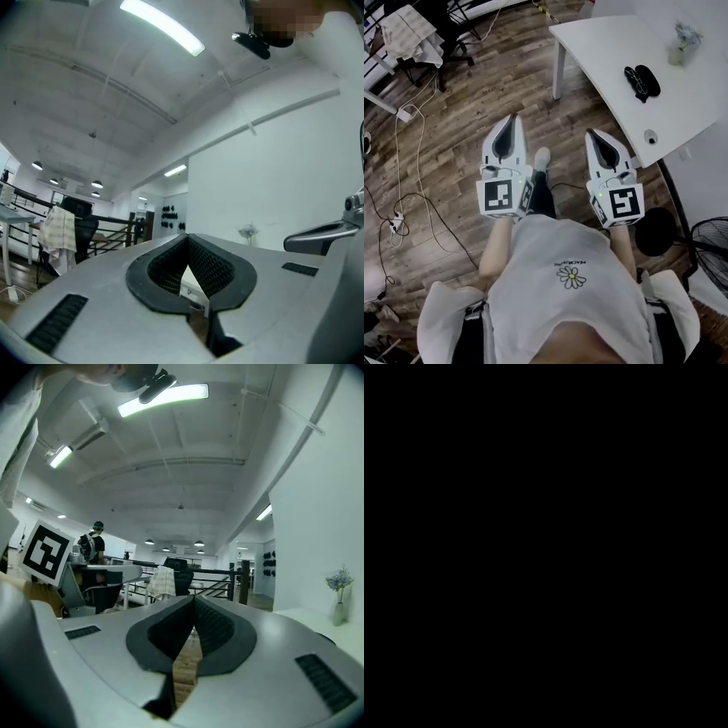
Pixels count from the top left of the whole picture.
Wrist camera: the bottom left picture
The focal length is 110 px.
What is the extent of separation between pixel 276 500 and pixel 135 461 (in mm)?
3113

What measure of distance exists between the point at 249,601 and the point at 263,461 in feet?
12.307

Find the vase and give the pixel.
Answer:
(339, 602)

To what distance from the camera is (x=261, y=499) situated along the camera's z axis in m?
1.279

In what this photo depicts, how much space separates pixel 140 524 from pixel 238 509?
16.246ft

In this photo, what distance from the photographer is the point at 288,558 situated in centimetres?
75.3

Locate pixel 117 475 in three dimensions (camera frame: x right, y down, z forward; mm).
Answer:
(-2021, -2099, 2693)

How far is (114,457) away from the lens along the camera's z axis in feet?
6.777

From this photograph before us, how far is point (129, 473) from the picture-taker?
2718 mm

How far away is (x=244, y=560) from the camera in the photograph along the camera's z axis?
2.071 m

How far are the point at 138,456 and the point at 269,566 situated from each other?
5.434 metres

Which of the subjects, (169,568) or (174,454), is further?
(174,454)

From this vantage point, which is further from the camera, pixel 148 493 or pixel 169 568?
pixel 148 493

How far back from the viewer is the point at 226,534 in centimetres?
386.1

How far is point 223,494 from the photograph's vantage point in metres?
3.207

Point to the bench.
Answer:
(303, 619)

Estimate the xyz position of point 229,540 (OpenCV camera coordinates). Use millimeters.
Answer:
(1726, -194, 3682)

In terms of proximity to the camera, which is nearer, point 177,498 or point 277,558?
point 277,558

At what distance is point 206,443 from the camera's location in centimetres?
161.7
